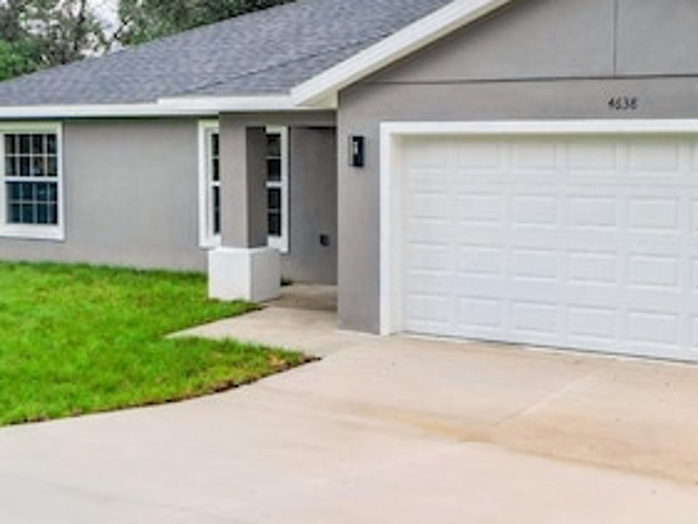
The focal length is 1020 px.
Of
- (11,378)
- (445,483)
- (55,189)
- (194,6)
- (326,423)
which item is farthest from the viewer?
(194,6)

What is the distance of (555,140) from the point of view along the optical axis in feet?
30.7

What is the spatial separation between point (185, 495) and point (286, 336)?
4.61 m

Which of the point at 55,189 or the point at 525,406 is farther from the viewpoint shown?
the point at 55,189

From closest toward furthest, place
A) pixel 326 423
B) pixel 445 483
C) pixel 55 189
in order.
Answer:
pixel 445 483 < pixel 326 423 < pixel 55 189

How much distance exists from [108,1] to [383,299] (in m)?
20.6

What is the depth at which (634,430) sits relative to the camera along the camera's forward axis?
6800mm

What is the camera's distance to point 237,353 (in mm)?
9347

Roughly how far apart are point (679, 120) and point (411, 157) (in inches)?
108

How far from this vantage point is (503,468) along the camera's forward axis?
19.8ft

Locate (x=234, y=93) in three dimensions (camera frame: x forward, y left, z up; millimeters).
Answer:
(11815, 1316, 1960)

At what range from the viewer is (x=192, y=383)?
834cm

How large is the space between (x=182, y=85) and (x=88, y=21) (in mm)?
15246

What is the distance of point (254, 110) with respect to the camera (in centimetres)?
1155

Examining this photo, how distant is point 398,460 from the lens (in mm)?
6223

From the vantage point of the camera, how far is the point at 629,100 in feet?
28.8

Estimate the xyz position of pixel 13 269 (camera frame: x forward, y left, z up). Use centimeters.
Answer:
(1517, 489, -10)

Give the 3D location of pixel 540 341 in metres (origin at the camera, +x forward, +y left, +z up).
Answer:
(9.56, -1.80, -0.74)

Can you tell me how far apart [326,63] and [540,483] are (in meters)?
7.89

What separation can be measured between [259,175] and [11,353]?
161 inches

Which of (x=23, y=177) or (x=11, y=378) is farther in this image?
(x=23, y=177)

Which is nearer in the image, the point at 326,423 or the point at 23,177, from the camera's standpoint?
the point at 326,423

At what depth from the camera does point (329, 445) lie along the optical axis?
260 inches
